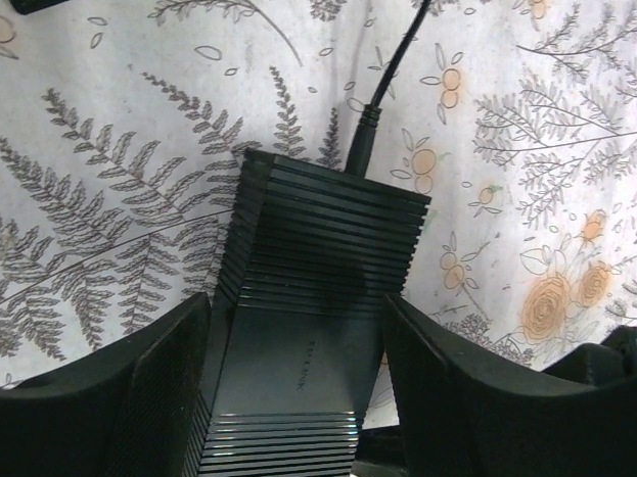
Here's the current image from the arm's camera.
Need to know how much deeper the spot at pixel column 231, row 240 is than the spot at pixel column 457, row 392. Report lengths in centimeters. Use a full sentence.
The offset in depth of the spot at pixel column 231, row 240 relative to the spot at pixel column 457, row 392 is 7.1 centimeters.
Can you tell how far the spot at pixel column 83, row 455 is from the camera? Report lengths in centimeters. Use a full sentence.
The range from the camera to the spot at pixel column 83, row 455 is 6.2 centimeters.
The spot at pixel column 452, row 138 is how far from the camera? Report lengths in centimeters. Use a full sentence.
The picture puts the spot at pixel column 452, row 138 at a depth of 19.8 centimeters.
The spot at pixel column 61, row 177 is further than the spot at pixel column 479, row 380 by how much? Report lengths in centimeters. Use a full sentence.
Behind the spot at pixel column 479, row 380, at a greater camera distance, sits the spot at pixel column 61, row 177, by 5.8 centimeters.
Is the spot at pixel column 267, row 130 nearer than 8.2 centimeters to the camera or not? Reply YES or NO.
NO
